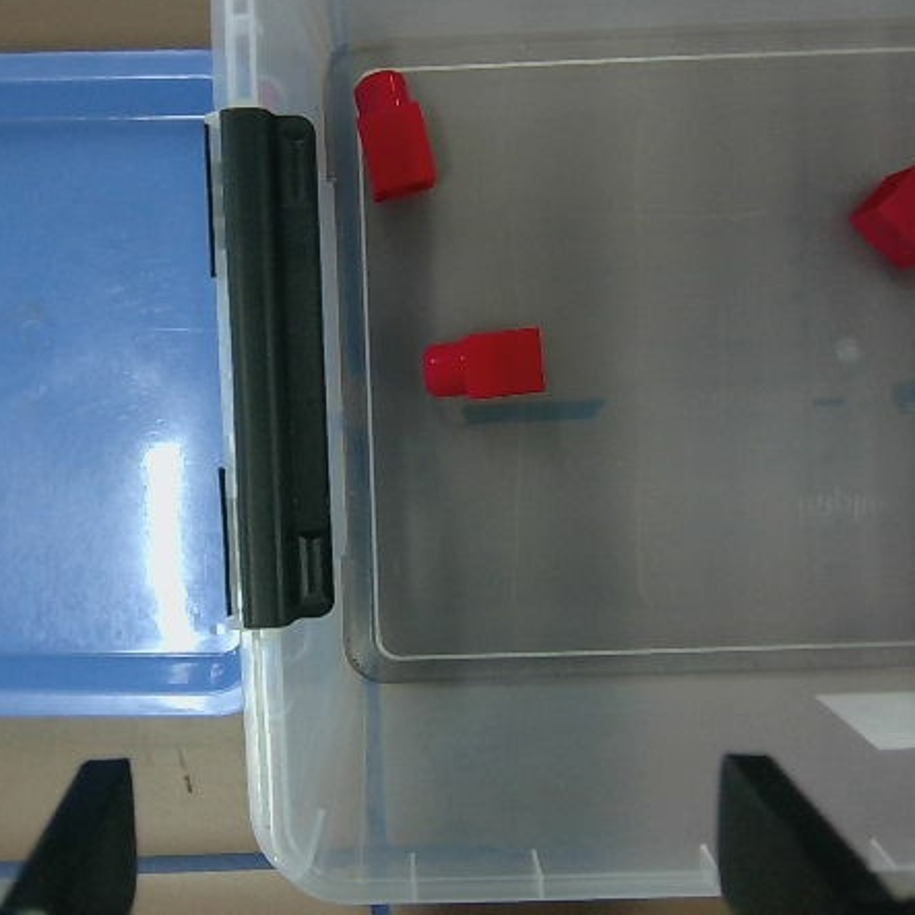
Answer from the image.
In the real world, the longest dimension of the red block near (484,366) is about 58mm.
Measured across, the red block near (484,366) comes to 31mm.
